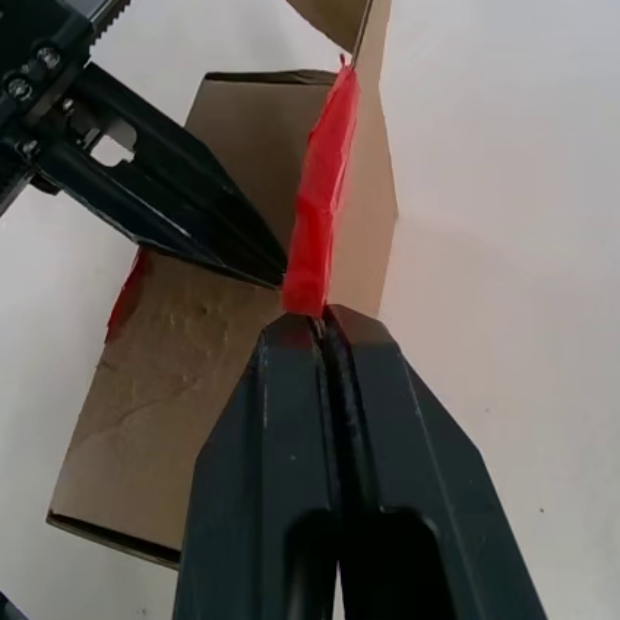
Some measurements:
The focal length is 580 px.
Looking at this photo, what's the depth of the red tape? Answer in a sentence. From the lens, the red tape is about 95 millimeters away.
I'd like the real length of the red tape, please. Answer in a sentence. In real life, the red tape is about 44 millimeters long.
